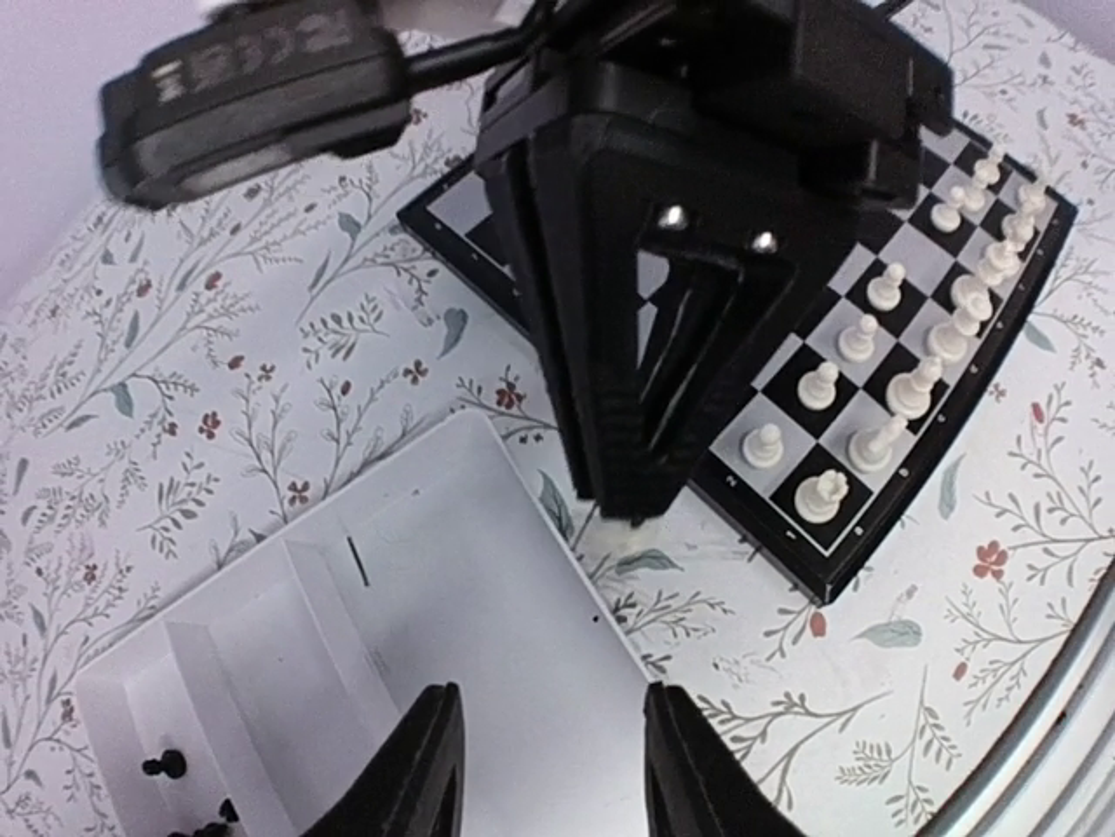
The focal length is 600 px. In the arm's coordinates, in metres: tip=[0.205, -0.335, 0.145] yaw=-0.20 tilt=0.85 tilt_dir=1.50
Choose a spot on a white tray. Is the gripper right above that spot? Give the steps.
White tray: pixel (281, 672)
Where the gripper would land: (606, 674)
Offset right in the image ≈ -0.148 m
Offset up in the image ≈ -0.008 m
Image right, in the arm's axes = (cos(yaw), sin(yaw)) = (cos(-0.20), sin(-0.20)) = (0.980, -0.199)
Image up, in the arm's axes = (-sin(yaw), cos(yaw)) = (0.199, 0.980)
Move = offset right · image right + offset up · image up = -0.148 · (0.980, -0.199) + (-0.008) · (0.199, 0.980) = (-0.147, 0.022) m
New position = tip + move = (0.205, -0.335) + (-0.147, 0.022) = (0.058, -0.313) m
Length of the move = √((-0.147)² + 0.022²) = 0.149 m
Lined up (within 0.02 m)? 0.149 ≥ 0.02, so no
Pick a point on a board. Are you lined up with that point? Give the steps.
Board: pixel (823, 557)
Where the gripper would land: (606, 674)
Offset right in the image ≈ 0.086 m
Offset up in the image ≈ 0.039 m
Image right, in the arm's axes = (cos(yaw), sin(yaw)) = (cos(-0.20), sin(-0.20)) = (0.980, -0.199)
Image up, in the arm's axes = (-sin(yaw), cos(yaw)) = (0.199, 0.980)
Move = offset right · image right + offset up · image up = 0.086 · (0.980, -0.199) + 0.039 · (0.199, 0.980) = (0.092, 0.021) m
New position = tip + move = (0.205, -0.335) + (0.092, 0.021) = (0.297, -0.314) m
Length of the move = √(0.092² + 0.021²) = 0.094 m
Lined up (within 0.02 m)? 0.094 ≥ 0.02, so no
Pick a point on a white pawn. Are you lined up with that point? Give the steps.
White pawn: pixel (858, 339)
Where the gripper would land: (606, 674)
Offset right in the image ≈ 0.114 m
Offset up in the image ≈ 0.126 m
Image right, in the arm's axes = (cos(yaw), sin(yaw)) = (cos(-0.20), sin(-0.20)) = (0.980, -0.199)
Image up, in the arm's axes = (-sin(yaw), cos(yaw)) = (0.199, 0.980)
Move = offset right · image right + offset up · image up = 0.114 · (0.980, -0.199) + 0.126 · (0.199, 0.980) = (0.137, 0.101) m
New position = tip + move = (0.205, -0.335) + (0.137, 0.101) = (0.342, -0.234) m
Length of the move = √(0.137² + 0.101²) = 0.170 m
Lined up (within 0.02 m)? 0.170 ≥ 0.02, so no
